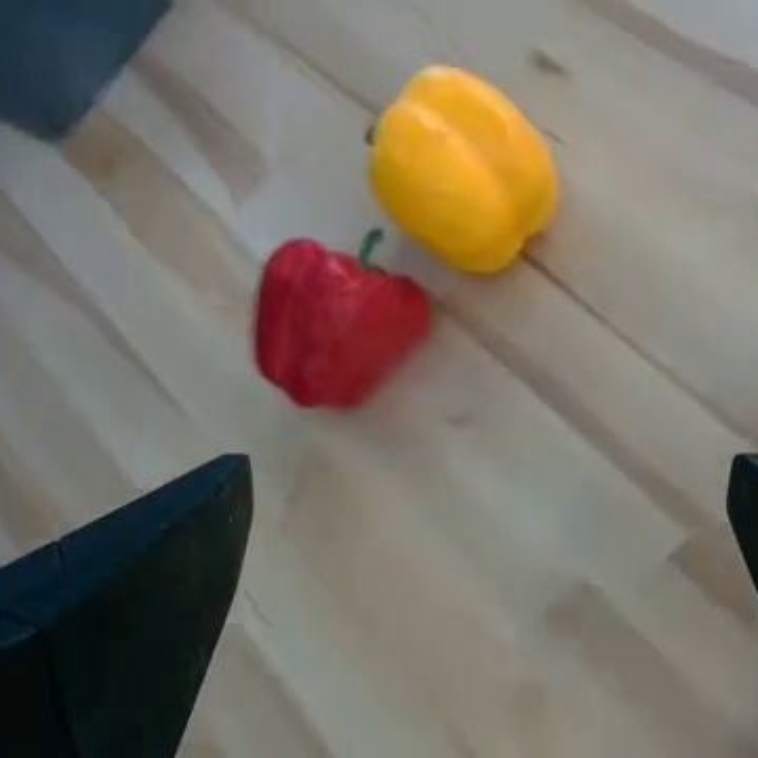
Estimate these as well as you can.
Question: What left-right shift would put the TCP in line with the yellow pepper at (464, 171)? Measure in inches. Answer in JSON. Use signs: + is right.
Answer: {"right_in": -0.1}

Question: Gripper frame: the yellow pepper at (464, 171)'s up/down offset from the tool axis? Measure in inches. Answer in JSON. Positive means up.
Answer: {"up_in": 1.5}

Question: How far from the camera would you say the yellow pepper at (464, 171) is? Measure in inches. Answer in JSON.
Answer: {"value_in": 10.6}

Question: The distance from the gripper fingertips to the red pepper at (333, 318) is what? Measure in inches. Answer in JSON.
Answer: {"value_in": 7.4}

